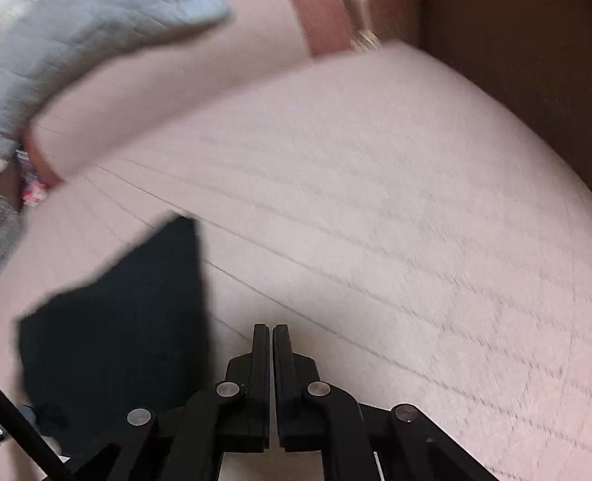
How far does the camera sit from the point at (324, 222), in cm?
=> Its depth is about 23.9 centimetres.
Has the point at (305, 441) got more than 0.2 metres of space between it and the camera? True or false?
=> false
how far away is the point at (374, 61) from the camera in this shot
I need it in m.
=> About 0.418 metres.
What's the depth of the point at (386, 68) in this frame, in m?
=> The camera is 0.394 metres from the point at (386, 68).
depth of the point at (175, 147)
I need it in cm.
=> It's about 39.0 centimetres away.
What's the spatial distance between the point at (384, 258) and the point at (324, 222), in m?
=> I get 0.060 metres.
